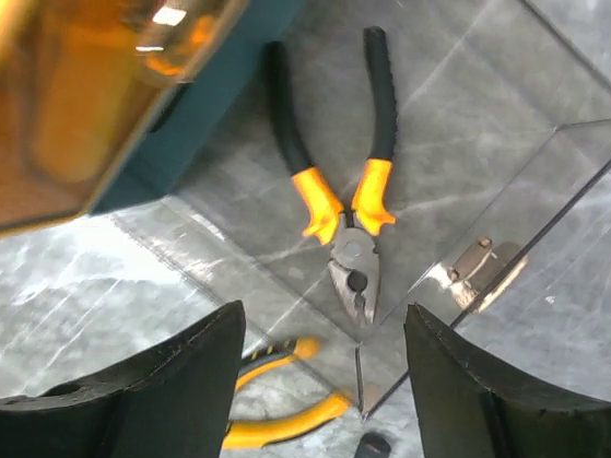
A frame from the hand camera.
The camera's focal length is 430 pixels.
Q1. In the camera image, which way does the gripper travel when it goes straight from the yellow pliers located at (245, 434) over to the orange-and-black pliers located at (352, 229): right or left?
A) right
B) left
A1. A

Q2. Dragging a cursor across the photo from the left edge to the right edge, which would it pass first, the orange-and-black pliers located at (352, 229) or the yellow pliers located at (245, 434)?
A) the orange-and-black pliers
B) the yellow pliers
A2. B

